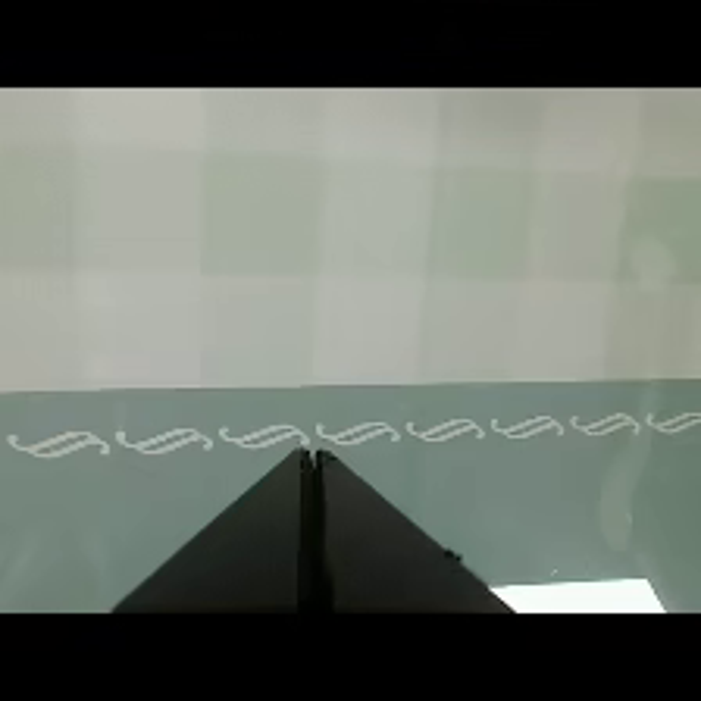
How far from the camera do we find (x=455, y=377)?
284 millimetres

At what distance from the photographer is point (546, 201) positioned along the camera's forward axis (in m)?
0.276

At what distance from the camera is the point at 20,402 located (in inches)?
9.72

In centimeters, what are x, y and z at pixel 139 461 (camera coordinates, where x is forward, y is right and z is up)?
(26.2, -6.5, -3.4)

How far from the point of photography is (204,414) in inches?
10.39

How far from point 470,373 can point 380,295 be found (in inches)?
1.89

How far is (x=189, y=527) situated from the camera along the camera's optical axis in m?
0.272

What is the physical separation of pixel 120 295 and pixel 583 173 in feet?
0.564

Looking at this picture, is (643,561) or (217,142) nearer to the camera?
(217,142)

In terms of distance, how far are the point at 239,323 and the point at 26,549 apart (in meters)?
0.107

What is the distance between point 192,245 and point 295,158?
0.148 ft

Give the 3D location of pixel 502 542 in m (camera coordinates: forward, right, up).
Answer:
(0.307, 0.072, -0.074)

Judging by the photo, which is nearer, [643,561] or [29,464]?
[29,464]

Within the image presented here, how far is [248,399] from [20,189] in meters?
0.100

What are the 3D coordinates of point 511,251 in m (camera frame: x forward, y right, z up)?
(0.277, 0.068, 0.041)

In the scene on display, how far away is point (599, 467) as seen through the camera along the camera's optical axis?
0.311 m

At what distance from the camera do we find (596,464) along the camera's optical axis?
31.0 centimetres

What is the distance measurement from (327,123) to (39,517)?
16.6cm

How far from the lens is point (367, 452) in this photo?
0.283 m

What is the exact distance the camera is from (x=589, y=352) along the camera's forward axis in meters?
0.296
